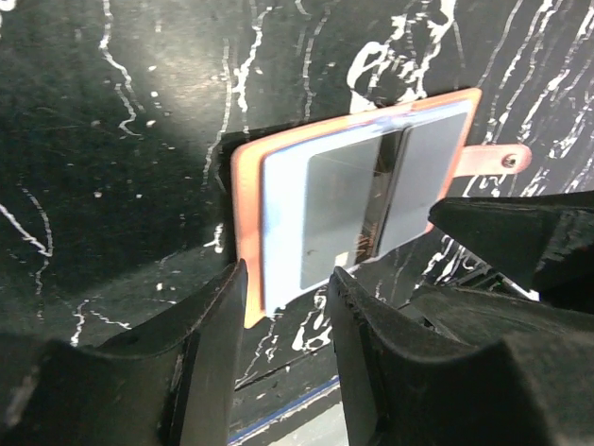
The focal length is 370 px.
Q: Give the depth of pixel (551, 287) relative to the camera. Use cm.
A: 18.8 cm from the camera.
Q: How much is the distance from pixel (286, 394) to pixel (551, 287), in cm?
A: Looks like 21.1 cm.
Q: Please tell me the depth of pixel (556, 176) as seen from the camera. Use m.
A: About 0.398 m from the camera.
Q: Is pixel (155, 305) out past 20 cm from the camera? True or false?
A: False.
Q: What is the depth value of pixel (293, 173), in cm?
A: I'd say 15.4 cm.
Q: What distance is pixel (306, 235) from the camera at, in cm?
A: 18.1 cm, roughly.
